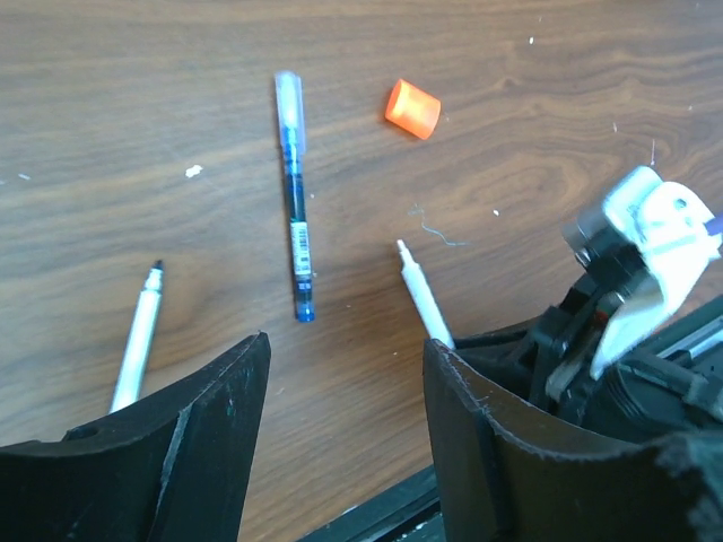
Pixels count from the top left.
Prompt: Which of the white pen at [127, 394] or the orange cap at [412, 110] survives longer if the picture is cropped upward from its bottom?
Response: the orange cap

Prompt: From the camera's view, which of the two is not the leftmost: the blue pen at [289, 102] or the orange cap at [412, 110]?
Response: the orange cap

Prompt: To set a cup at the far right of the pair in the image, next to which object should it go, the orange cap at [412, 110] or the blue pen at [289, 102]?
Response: the orange cap

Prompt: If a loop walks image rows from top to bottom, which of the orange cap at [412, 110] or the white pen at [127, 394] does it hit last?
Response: the white pen

